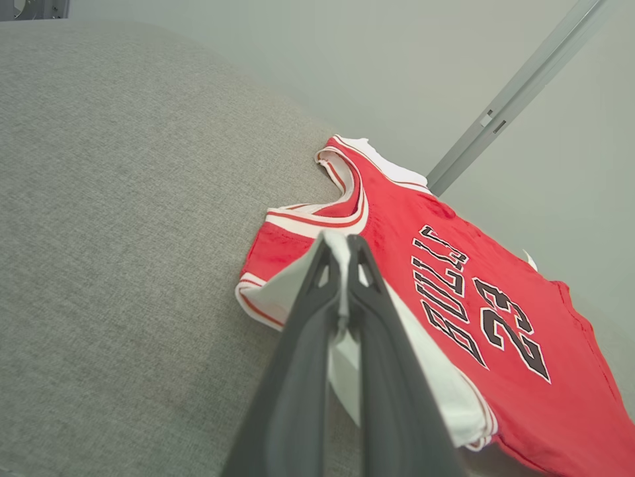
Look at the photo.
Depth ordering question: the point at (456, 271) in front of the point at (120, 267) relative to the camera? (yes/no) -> No
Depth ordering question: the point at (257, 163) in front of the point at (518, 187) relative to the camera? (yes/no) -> Yes
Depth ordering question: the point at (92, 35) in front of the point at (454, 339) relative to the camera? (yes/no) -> No
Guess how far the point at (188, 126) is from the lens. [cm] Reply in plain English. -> 27.8 cm, roughly.
